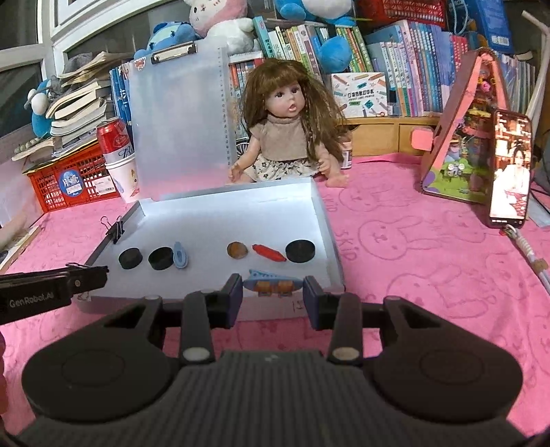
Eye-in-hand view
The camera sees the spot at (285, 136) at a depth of 435 millimeters.
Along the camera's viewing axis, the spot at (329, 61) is 431 millimeters out.
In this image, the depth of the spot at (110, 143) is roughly 417 millimeters.
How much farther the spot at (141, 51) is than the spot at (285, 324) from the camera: 229 millimeters.
